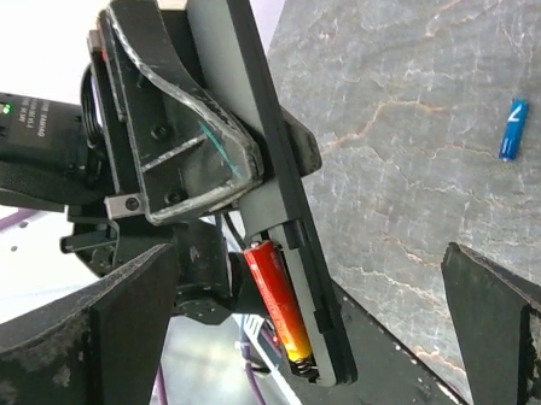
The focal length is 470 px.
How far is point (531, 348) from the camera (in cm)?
9.2
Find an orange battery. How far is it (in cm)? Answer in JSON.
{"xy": [262, 257], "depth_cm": 16.3}
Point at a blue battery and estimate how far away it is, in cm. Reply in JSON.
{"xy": [515, 125], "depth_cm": 32.2}
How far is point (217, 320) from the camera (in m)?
0.448
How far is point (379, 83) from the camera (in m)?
0.457
